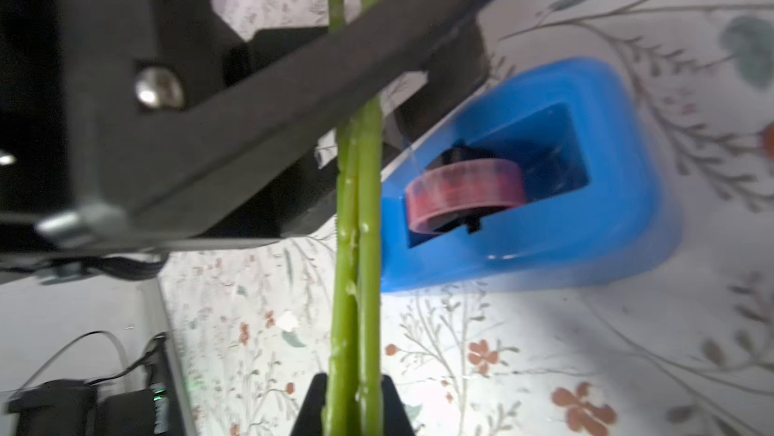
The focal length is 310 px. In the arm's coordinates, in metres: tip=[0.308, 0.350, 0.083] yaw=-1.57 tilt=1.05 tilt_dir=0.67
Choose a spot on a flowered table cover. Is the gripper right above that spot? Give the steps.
Flowered table cover: pixel (625, 389)
Going straight down, the gripper lands at: (463, 370)
Error right in the image ~ 0.055 m
Error up in the image ~ 0.001 m
Image right, in the arm's axes = (cos(yaw), sin(yaw)) = (cos(-1.57), sin(-1.57)) = (0.001, -1.000)
Image up, in the arm's axes = (-sin(yaw), cos(yaw)) = (1.000, 0.001)
Move = error right * image right + error up * image up = 0.055 * (0.001, -1.000) + 0.001 * (1.000, 0.001) = (0.001, -0.055) m
Goal = tip + move = (0.308, 0.350) + (0.001, -0.055) = (0.309, 0.295) m
Distance to move = sqrt(0.001**2 + (-0.055)**2) = 0.055 m
Lined up (within 0.02 m)? 0.055 >= 0.02, so no
